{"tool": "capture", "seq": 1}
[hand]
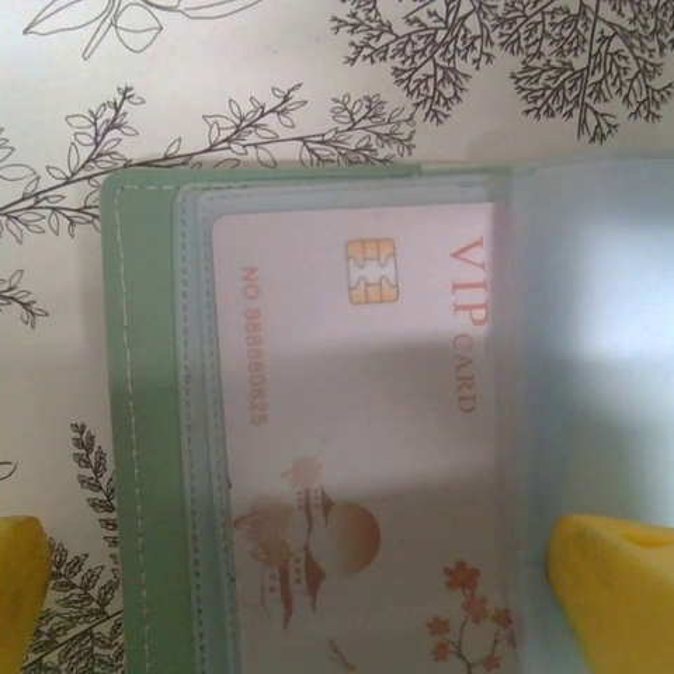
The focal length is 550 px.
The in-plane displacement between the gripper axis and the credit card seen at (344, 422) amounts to 0.4 cm right and 1.7 cm up.
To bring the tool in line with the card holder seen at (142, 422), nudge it left.
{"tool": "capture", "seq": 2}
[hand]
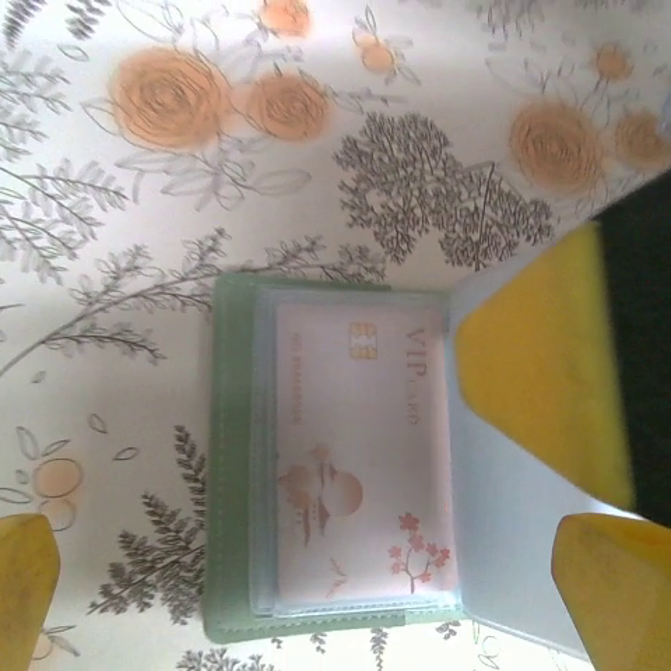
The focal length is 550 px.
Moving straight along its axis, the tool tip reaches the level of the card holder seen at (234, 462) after 5.9 cm.
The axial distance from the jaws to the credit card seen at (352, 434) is 6.5 cm.
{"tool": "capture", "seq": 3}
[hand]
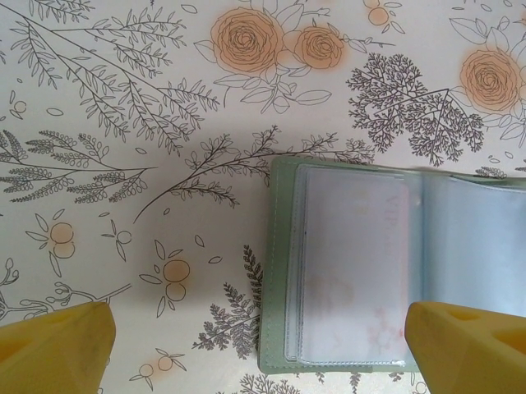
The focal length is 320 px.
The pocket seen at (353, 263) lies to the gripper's right.
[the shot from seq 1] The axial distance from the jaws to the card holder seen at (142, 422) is 0.9 cm.
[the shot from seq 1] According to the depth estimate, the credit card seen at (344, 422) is 9.5 cm from the camera.
